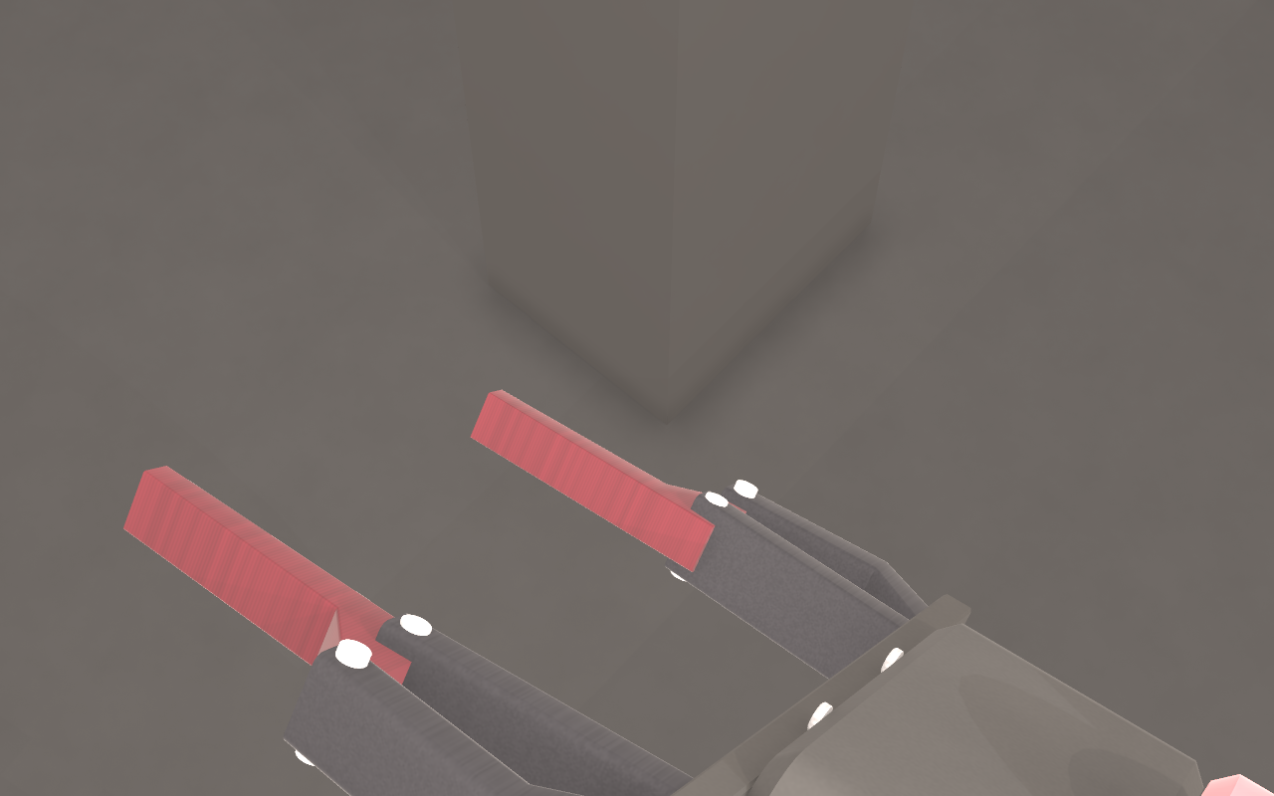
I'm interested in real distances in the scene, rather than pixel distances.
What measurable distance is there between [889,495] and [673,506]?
3.836 feet

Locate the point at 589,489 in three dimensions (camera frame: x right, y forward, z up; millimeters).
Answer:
(-9, 362, -17)

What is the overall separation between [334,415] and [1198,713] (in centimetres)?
71.2

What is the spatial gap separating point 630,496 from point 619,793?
11.3 centimetres

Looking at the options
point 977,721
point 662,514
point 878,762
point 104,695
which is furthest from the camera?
point 104,695

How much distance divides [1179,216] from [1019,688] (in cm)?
140.2

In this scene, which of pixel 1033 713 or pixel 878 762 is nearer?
pixel 878 762

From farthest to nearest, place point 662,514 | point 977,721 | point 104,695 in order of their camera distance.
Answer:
point 104,695 → point 662,514 → point 977,721

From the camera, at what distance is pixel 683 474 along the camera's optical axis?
1.52 meters

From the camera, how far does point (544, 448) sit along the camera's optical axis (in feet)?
1.20

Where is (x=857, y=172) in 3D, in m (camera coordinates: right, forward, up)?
(0.176, 1.515, 0.180)

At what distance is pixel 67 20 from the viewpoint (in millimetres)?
1737

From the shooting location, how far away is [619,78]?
1.19 metres

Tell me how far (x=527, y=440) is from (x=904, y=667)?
100mm

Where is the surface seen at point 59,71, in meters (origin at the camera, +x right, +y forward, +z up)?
(-0.520, 1.709, 0.294)

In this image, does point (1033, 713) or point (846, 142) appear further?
point (846, 142)

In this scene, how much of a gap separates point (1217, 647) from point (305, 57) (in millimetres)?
934

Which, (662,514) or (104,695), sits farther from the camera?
(104,695)

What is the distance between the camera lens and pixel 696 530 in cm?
35.4

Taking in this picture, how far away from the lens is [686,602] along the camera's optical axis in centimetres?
146.3

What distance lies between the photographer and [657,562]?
1.48 m

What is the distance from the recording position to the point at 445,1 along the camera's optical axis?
174.8 centimetres

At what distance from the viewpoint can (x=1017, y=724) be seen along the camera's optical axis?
293 millimetres
